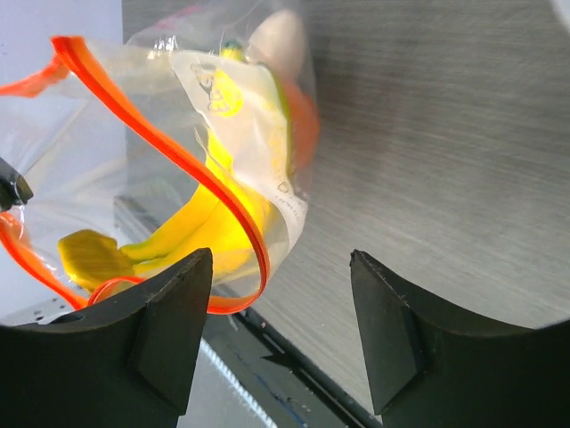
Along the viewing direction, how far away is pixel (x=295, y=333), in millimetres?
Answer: Approx. 422 millimeters.
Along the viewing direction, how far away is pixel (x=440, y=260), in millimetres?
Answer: Approx. 274 millimeters.
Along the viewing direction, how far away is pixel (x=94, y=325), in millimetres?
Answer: Approx. 64 millimeters.
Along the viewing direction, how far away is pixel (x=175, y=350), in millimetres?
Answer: Approx. 100 millimeters.
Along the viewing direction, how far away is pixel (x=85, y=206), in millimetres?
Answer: Approx. 770 millimeters.
